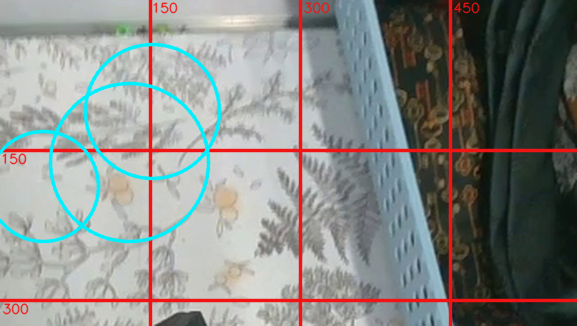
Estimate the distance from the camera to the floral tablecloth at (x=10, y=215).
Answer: The depth is 0.401 metres.
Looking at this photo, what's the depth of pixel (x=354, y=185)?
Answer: It's roughly 0.433 metres from the lens.
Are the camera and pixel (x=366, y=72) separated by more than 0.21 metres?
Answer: Yes.
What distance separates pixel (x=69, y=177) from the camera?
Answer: I'd say 0.414 metres.
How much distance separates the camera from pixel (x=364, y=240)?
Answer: Estimated at 0.421 metres.
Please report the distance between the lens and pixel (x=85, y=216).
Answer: 0.405 metres from the camera.
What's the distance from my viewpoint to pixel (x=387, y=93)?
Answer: It's about 0.366 metres away.
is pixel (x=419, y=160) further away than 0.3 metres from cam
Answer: Yes.
